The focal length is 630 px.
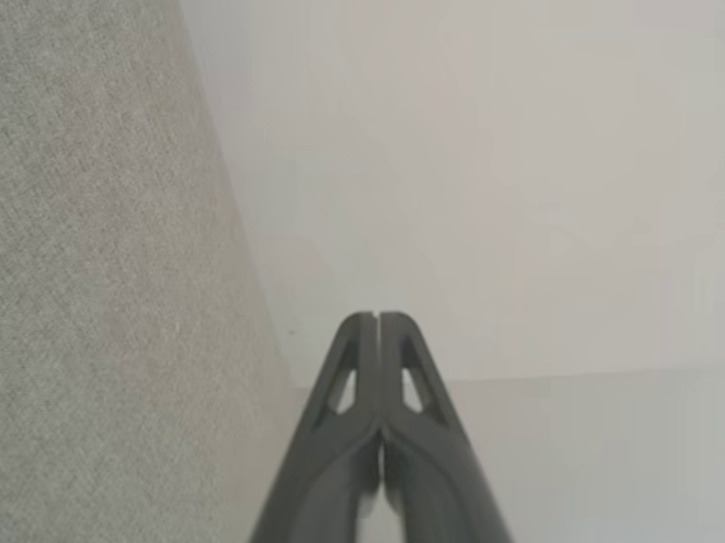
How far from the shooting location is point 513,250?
666 millimetres

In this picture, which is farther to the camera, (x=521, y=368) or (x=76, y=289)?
(x=521, y=368)

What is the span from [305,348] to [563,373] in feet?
1.06

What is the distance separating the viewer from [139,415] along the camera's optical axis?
0.27 m

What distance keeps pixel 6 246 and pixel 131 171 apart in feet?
0.28

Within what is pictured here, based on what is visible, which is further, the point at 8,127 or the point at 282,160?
the point at 282,160

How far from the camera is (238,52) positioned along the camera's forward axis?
569 millimetres

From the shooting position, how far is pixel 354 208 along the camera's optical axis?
26.15 inches

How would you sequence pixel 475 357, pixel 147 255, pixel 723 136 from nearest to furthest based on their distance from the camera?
1. pixel 147 255
2. pixel 723 136
3. pixel 475 357

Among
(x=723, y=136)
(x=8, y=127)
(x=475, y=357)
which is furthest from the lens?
(x=475, y=357)

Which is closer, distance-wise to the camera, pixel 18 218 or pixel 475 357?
pixel 18 218

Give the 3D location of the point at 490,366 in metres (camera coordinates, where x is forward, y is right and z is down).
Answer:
(0.775, 0.160, 0.116)

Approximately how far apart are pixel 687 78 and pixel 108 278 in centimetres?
49.8

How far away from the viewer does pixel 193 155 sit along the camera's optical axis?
0.35m

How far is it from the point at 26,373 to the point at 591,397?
0.72 m

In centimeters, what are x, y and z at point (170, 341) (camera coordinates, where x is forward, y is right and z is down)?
(30.1, -9.0, 3.3)

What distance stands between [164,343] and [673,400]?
693 mm

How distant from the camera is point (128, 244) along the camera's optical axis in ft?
0.87

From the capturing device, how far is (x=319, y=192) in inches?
25.84

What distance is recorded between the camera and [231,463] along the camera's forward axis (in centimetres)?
37.1

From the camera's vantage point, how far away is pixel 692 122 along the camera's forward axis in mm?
543

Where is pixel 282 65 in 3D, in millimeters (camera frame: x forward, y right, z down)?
(573, -75, -195)

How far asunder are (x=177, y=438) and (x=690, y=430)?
730mm
